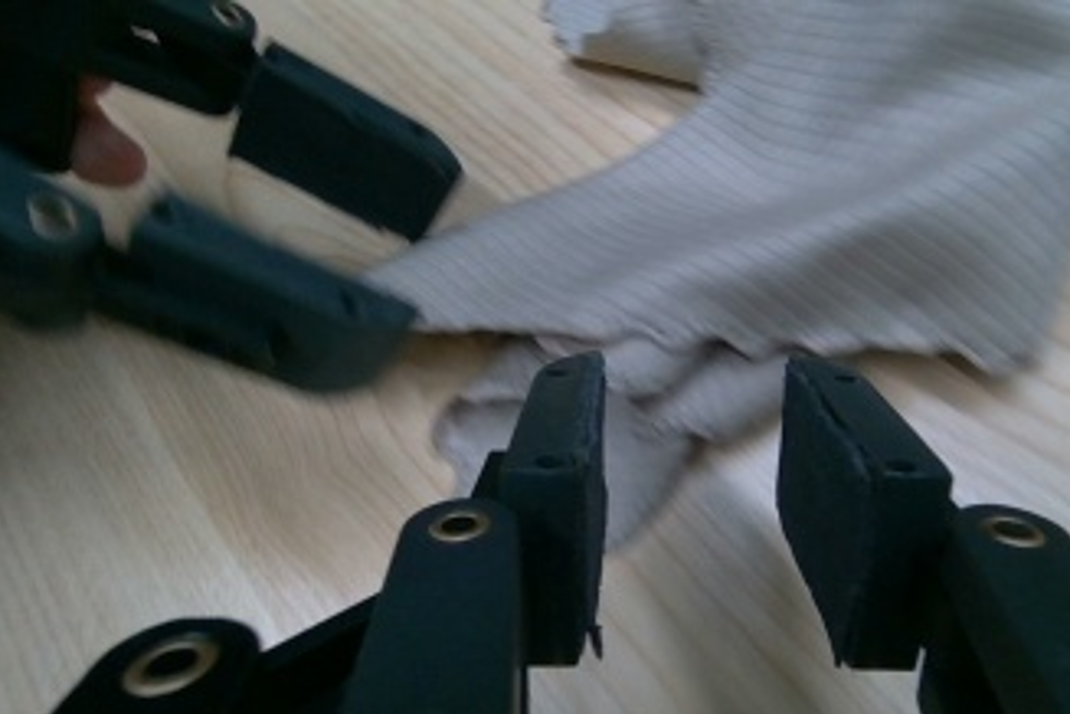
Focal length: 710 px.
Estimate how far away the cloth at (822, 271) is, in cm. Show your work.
Physical span ≈ 12.7 cm
Edges: (377, 271), (1065, 271)
Apparent span = 1065 − 377 = 688 px
Distance = focal length × physical span / apparent span = 710 × 12.7 / 688 = 13.1 cm
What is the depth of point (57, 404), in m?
0.151
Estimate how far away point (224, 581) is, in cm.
12.5
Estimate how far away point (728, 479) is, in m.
0.123
